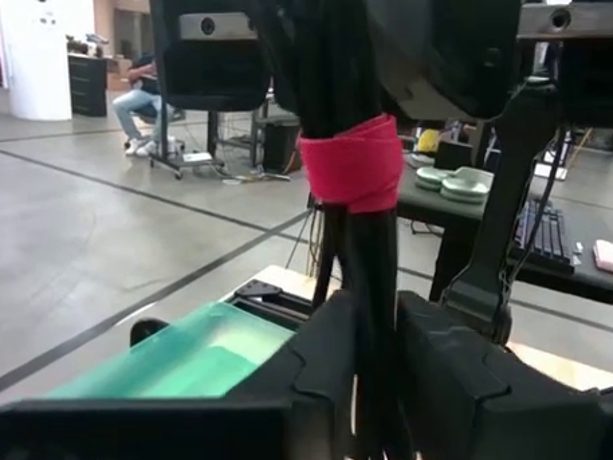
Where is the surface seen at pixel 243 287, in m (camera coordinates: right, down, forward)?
(-0.108, 0.100, 0.762)

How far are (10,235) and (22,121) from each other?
10.960ft

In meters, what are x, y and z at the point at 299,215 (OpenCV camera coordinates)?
(-0.048, -0.120, 3.571)

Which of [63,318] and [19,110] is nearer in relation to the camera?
[63,318]

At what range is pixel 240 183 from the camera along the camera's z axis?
4.20 m

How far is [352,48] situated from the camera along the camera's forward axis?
0.08m

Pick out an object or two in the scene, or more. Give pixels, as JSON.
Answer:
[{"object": "red band", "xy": [353, 164]}]

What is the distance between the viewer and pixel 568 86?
0.14 meters

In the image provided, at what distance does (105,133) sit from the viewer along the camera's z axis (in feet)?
17.50

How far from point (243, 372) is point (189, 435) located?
22.81 inches

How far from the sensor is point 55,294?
2.25 meters

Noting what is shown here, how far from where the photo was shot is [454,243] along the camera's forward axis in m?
0.95

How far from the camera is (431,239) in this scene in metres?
3.40

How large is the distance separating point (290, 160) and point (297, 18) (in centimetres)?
436.8

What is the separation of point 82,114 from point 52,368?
4881mm

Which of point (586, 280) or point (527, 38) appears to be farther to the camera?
point (586, 280)

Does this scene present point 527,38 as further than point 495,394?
Yes

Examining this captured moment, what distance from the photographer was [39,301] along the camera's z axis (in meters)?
2.19
